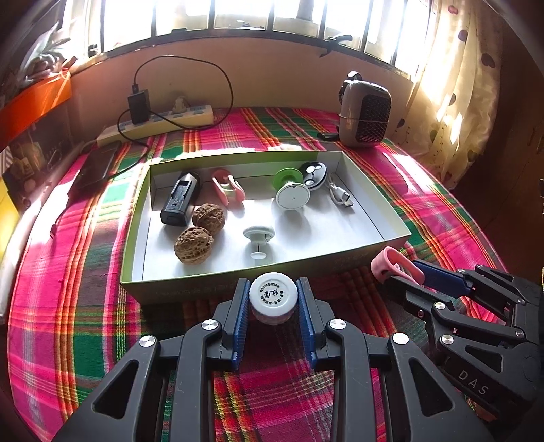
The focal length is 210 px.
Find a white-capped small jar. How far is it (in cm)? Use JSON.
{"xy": [274, 296], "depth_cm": 10.9}
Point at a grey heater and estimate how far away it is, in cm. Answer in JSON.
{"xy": [366, 113], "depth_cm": 30.0}
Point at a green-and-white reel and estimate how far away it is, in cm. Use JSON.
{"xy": [291, 190], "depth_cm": 19.8}
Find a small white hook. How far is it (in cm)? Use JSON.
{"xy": [258, 237], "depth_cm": 17.0}
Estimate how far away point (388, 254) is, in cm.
13.5
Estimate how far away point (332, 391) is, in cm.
10.9
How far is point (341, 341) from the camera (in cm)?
6.9
